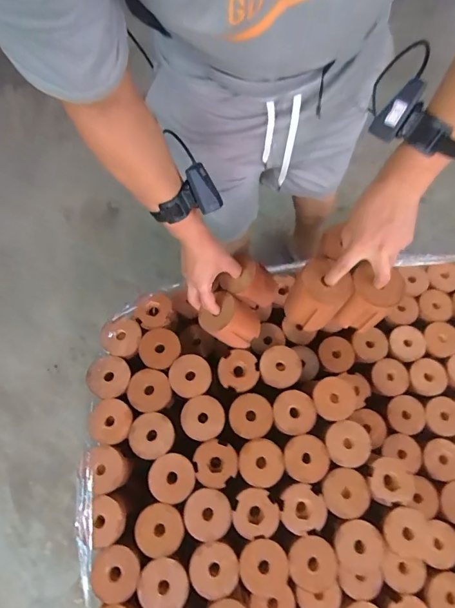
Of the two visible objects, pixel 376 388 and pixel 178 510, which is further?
pixel 376 388

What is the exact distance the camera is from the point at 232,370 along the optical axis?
0.708 metres

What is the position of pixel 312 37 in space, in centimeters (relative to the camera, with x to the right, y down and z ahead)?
(9.0, -28.2, 39.6)

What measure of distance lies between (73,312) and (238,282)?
0.750 m

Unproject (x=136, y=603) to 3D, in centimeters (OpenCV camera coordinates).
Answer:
(-14.1, 46.2, 57.9)

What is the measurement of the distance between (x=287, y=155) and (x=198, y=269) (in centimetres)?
26.5

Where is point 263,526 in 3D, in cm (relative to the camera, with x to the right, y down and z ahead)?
(6.0, 36.4, 61.4)

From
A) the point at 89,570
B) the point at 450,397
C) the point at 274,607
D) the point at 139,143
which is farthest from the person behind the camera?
the point at 450,397

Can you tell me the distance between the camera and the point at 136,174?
18.38 inches

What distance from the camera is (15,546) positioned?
0.952m

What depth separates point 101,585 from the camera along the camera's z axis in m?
0.575

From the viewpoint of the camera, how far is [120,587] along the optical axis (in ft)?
1.897

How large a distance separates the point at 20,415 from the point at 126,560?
2.120ft

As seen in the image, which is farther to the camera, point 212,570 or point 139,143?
point 212,570

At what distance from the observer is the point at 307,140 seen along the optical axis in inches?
27.15

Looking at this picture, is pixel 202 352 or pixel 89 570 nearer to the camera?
pixel 89 570

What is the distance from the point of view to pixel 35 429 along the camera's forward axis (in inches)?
42.32

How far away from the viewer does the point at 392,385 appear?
781mm

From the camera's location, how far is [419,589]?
2.173ft

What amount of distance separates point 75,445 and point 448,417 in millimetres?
986

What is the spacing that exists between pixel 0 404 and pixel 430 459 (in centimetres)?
109.9

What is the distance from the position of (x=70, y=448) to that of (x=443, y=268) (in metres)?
1.114

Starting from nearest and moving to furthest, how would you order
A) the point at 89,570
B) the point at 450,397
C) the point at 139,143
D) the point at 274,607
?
the point at 139,143 → the point at 89,570 → the point at 274,607 → the point at 450,397
